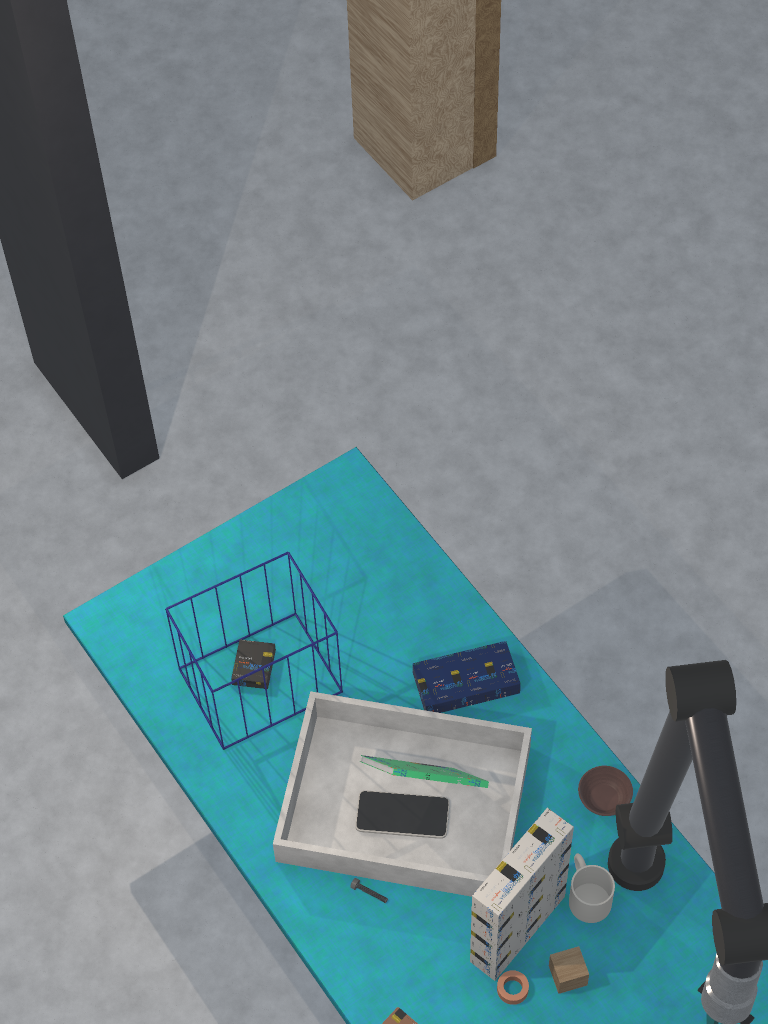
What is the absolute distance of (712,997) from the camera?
2.855 meters

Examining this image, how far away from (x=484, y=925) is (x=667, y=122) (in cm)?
280.0

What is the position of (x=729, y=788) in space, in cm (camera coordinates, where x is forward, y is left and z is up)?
(274.7, -46.3, -37.0)

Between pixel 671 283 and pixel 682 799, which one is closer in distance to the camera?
pixel 682 799

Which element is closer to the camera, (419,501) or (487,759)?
(487,759)

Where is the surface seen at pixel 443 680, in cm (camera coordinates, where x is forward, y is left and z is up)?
(371.4, -10.8, -30.5)

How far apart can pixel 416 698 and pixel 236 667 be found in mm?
334

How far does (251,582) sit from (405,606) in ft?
0.973

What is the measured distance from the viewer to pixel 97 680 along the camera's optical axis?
4.552 m

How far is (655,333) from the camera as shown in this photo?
504.7cm

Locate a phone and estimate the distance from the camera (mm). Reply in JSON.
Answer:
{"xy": [402, 814], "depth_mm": 3601}

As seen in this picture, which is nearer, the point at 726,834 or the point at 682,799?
the point at 726,834

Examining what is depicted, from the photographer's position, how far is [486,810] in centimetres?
361.0

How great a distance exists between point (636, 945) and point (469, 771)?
1.401ft

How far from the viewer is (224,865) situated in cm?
430.4

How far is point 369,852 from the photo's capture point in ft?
11.719

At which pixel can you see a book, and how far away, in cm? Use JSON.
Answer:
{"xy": [424, 771], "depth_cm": 349.5}

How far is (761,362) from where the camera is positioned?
16.372ft

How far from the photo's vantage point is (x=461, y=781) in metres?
3.511
